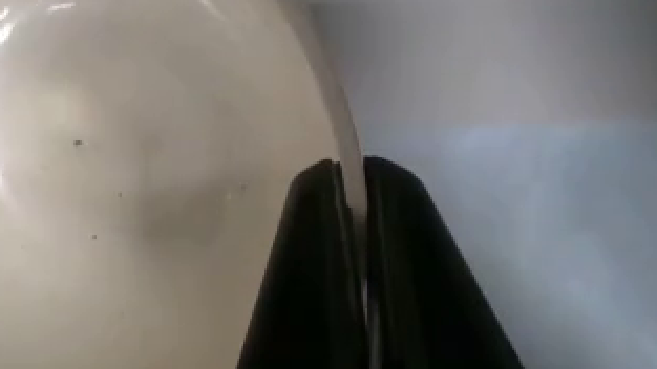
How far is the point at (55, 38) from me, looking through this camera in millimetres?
~176 mm
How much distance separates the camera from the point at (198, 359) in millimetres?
~166 mm
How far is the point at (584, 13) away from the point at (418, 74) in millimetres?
~125 mm
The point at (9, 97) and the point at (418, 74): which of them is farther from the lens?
the point at (418, 74)
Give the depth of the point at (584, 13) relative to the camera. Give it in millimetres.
~503 mm
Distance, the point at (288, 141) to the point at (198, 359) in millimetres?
~58 mm
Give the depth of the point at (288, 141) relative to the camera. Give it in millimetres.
~155 mm
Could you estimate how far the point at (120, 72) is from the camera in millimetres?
~174 mm
